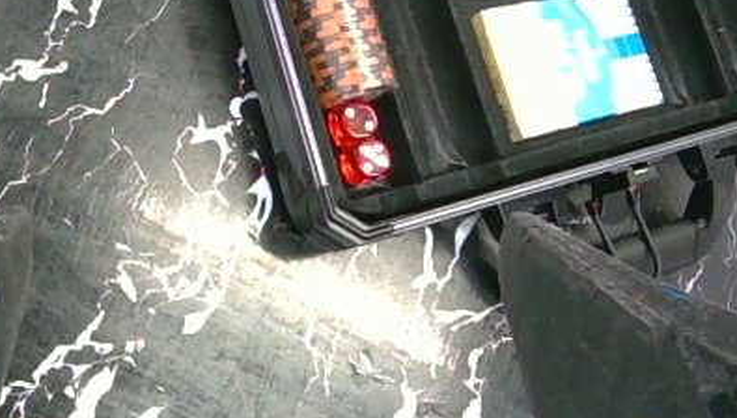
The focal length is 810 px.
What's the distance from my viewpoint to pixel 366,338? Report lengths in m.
0.378 meters

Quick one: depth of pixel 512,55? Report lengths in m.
0.393 meters

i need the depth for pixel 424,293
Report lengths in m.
0.394 meters

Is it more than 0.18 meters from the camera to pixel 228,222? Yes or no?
yes

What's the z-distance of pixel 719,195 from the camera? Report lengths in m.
0.432 meters

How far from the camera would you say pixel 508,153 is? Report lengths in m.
0.386 meters

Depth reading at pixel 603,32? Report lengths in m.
0.417 meters

